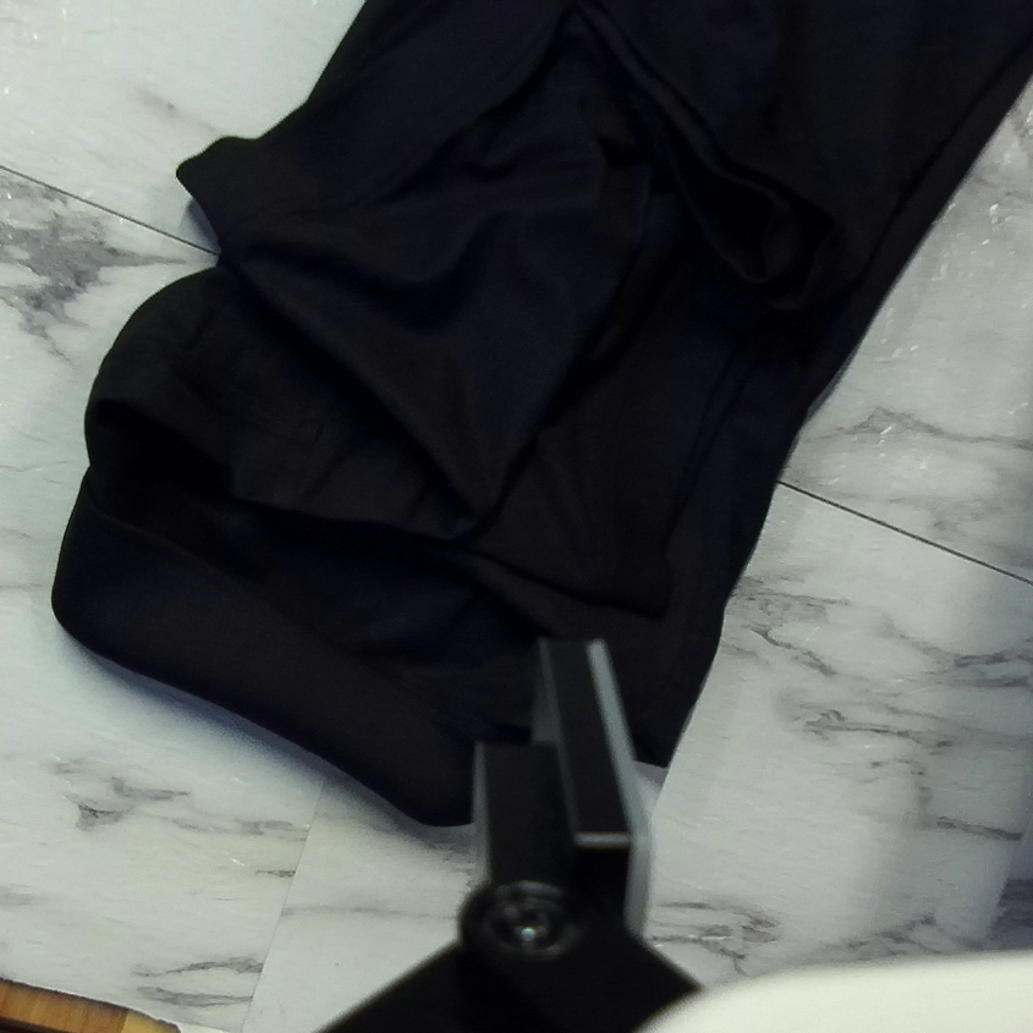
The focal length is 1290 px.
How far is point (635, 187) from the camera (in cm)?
45.8
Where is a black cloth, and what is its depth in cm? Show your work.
Position in the image: (578, 213)
Opposite edges: (228, 138), (792, 438)
Apparent span = sqrt((792 - 228)^2 + (438 - 138)^2) = 639 px
True span: about 23.6 cm
Depth = focal length * true span / apparent span = 1290 * 23.6 / 639 = 47.6 cm
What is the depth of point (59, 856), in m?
0.46
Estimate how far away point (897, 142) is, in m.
0.50
